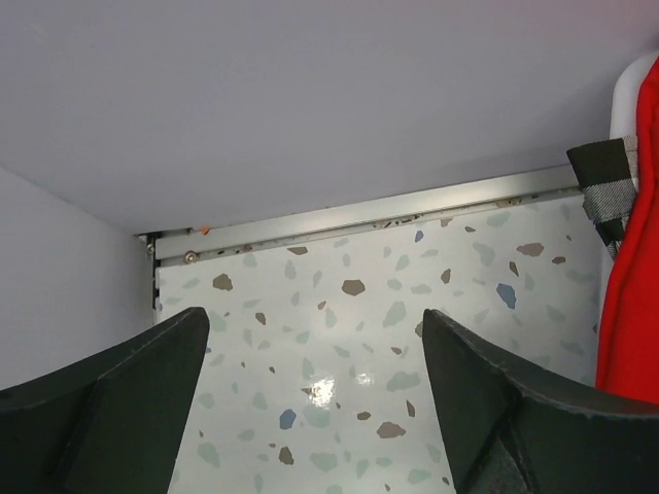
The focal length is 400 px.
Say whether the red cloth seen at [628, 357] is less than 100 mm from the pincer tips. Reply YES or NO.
NO.
